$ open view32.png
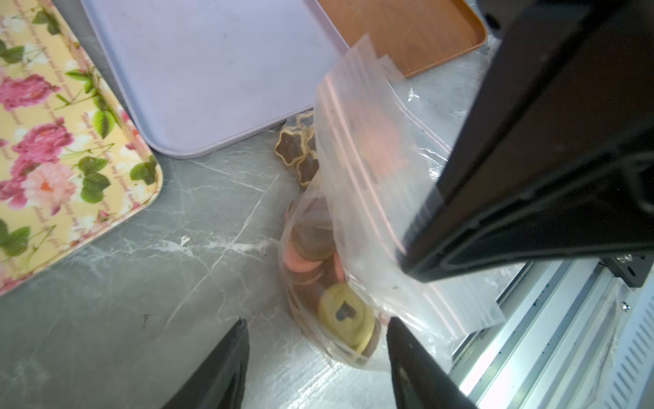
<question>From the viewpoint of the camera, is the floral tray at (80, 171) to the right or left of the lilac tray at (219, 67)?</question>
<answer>left</answer>
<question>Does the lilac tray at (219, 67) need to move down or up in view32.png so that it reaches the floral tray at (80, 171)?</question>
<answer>down</answer>
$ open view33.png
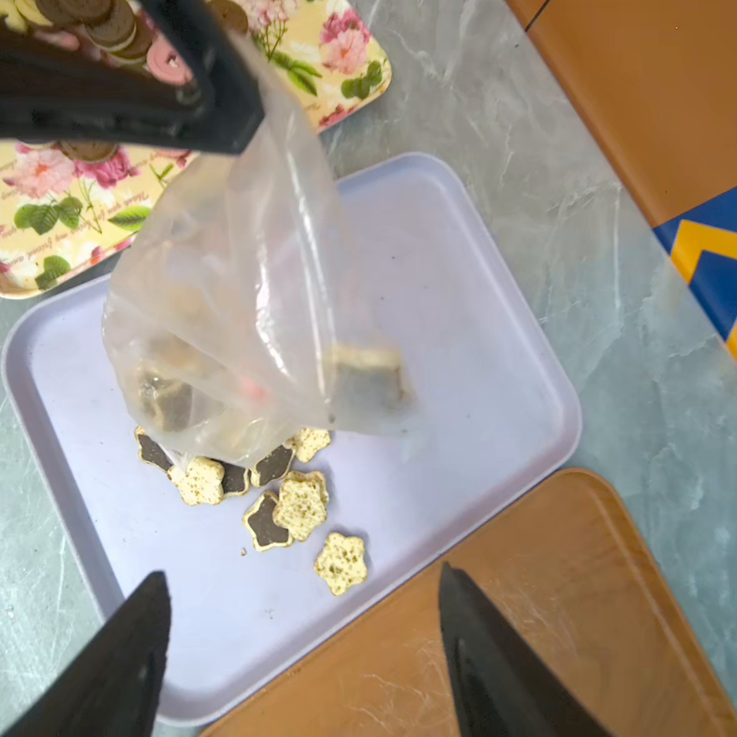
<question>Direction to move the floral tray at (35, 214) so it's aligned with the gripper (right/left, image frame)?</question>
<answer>right</answer>
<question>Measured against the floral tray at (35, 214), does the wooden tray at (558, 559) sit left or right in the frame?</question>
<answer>right</answer>
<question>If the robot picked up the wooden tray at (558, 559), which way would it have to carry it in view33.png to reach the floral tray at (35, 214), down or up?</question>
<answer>up</answer>
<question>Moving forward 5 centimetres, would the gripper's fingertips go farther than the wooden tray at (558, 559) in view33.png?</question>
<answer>no</answer>
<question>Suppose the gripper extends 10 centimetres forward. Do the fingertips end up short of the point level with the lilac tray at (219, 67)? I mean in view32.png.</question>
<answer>yes</answer>
